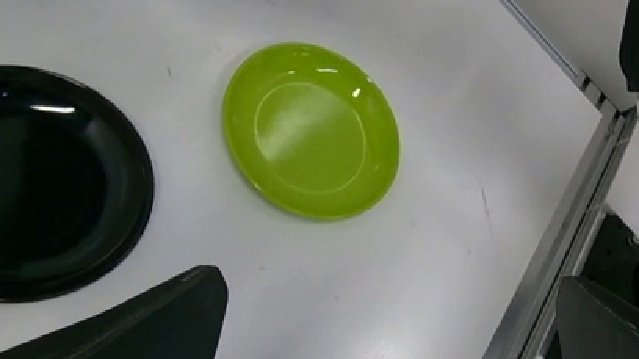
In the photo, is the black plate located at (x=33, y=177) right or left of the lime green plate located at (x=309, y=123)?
left
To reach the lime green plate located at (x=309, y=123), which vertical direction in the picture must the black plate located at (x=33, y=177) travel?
up
